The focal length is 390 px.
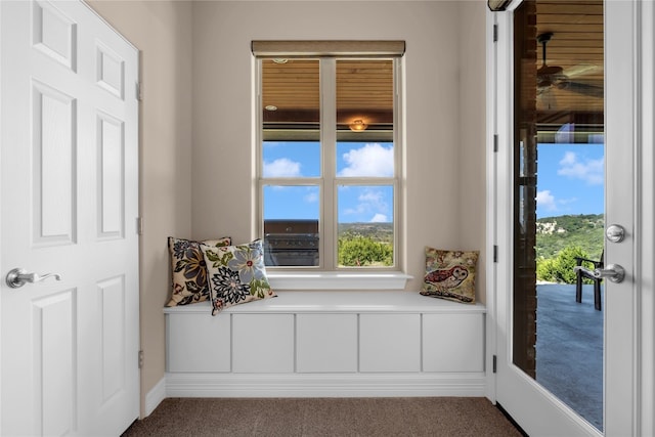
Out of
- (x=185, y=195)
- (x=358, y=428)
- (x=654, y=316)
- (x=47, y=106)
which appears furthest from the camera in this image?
(x=185, y=195)

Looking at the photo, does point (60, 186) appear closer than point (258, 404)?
Yes

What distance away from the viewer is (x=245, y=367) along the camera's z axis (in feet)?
7.74

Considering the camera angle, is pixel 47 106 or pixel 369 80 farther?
pixel 369 80

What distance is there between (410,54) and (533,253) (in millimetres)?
1677

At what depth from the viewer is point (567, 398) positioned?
1.62 meters

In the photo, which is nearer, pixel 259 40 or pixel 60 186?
pixel 60 186

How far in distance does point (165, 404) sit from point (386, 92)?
101 inches

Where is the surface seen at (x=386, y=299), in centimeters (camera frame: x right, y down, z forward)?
(39, 53, 258)

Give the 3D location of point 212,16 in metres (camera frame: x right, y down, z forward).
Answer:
(-0.82, -1.44, 2.82)

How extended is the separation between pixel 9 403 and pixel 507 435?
6.86ft

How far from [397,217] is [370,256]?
0.36 meters

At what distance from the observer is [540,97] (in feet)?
6.01

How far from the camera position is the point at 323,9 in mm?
2836

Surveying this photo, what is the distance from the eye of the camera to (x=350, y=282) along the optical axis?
9.16ft

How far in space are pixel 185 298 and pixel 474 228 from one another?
1.87 metres

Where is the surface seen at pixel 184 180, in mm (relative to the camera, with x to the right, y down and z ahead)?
(-975, -259, 2693)

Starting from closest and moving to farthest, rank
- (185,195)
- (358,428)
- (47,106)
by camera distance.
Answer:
(47,106), (358,428), (185,195)

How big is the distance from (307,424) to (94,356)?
1.09 m

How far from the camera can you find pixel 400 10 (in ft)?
9.29

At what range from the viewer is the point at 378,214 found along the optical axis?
301 cm

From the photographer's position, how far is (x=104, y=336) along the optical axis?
1.79m

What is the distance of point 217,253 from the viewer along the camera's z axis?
8.10ft
